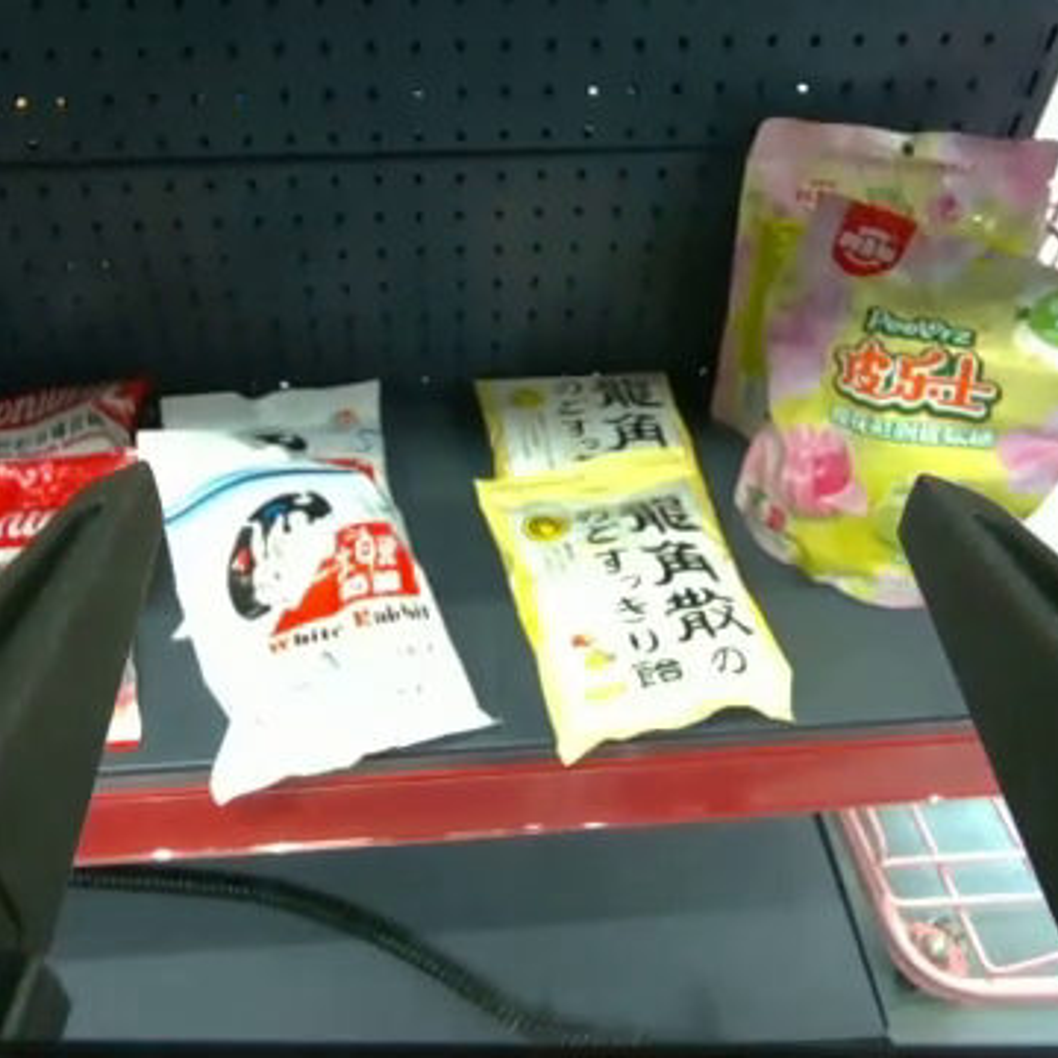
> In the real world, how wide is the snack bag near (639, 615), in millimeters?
117
